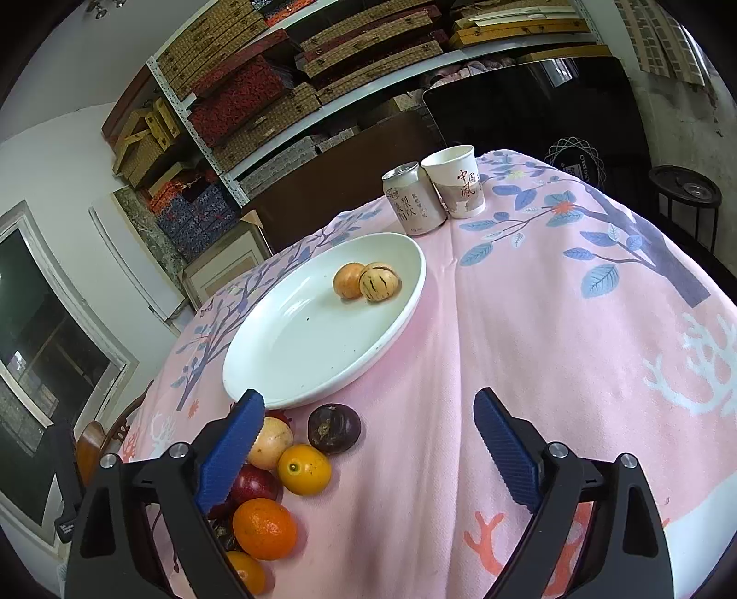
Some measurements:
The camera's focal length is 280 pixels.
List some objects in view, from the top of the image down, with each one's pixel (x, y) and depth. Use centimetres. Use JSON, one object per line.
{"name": "red patterned box", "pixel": [257, 85], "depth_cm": 74.9}
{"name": "white paper cup", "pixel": [453, 171], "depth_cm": 29.3}
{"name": "yellow orange fruit", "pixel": [345, 281], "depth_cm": 30.9}
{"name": "white oval plate", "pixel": [301, 343], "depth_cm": 30.5}
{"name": "yellow orange fruit", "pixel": [302, 469], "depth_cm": 15.6}
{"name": "yellow orange fruit", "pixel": [264, 529], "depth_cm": 12.7}

